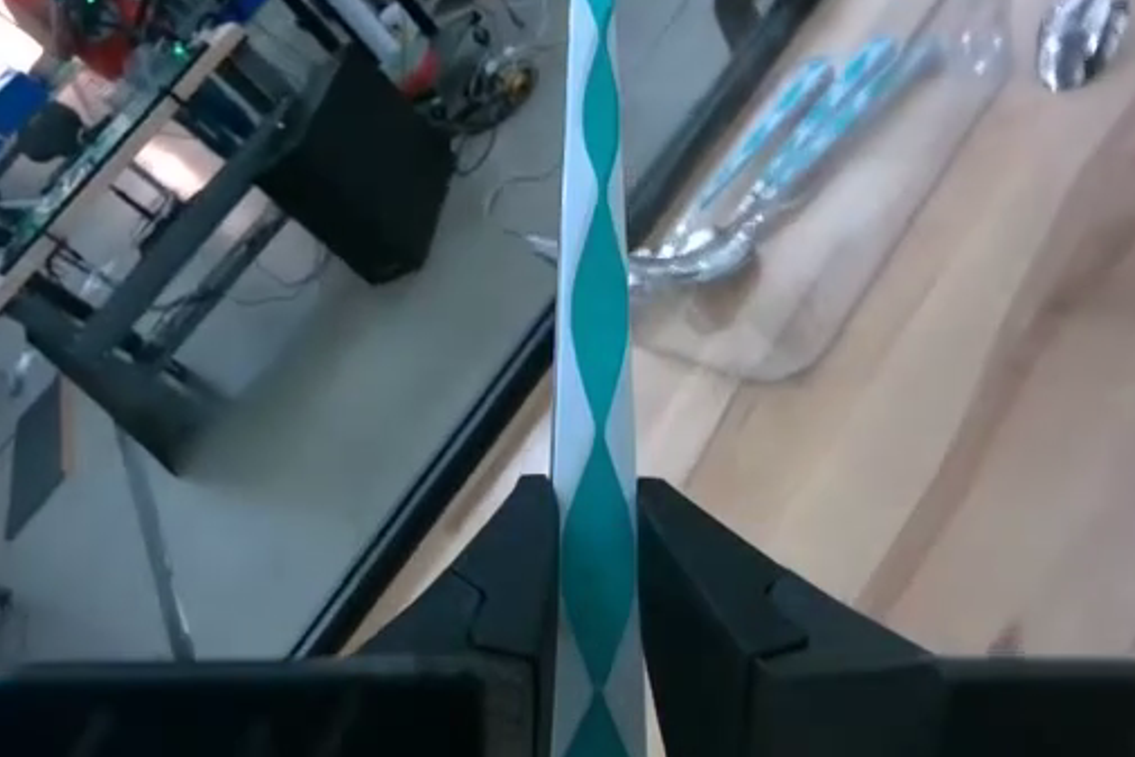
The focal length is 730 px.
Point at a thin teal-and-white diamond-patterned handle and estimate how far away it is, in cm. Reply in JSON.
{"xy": [598, 715], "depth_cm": 8.8}
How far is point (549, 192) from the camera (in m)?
2.302
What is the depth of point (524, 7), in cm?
327.1
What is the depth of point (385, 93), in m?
2.580
